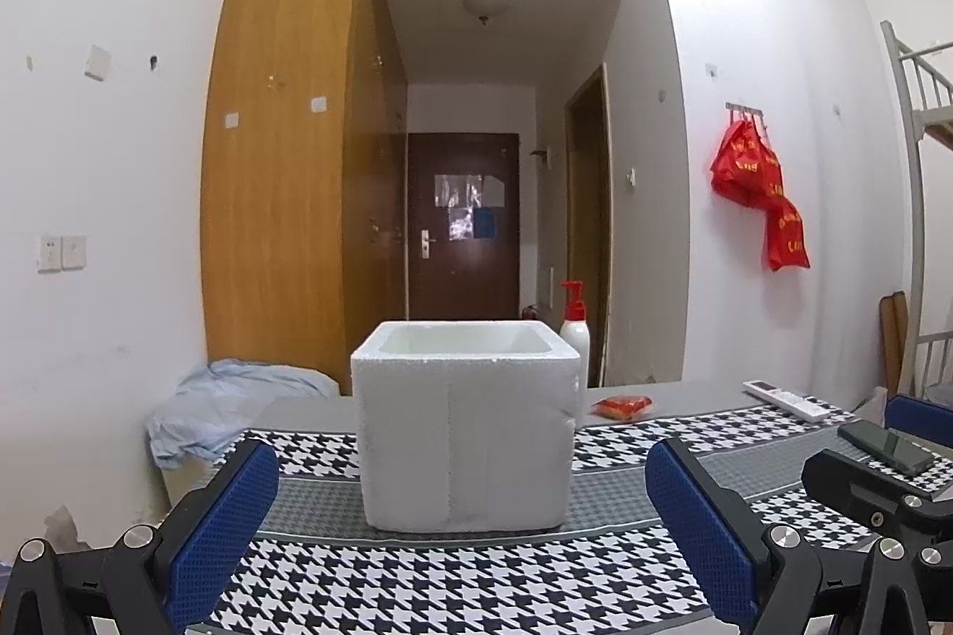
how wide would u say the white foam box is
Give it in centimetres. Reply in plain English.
17.2 centimeters or so.
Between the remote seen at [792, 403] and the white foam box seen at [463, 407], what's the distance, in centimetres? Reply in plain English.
I get 56.3 centimeters.
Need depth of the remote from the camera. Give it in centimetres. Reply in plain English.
Estimated at 54.6 centimeters.
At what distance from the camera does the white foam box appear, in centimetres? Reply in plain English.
It's 33.6 centimeters away.
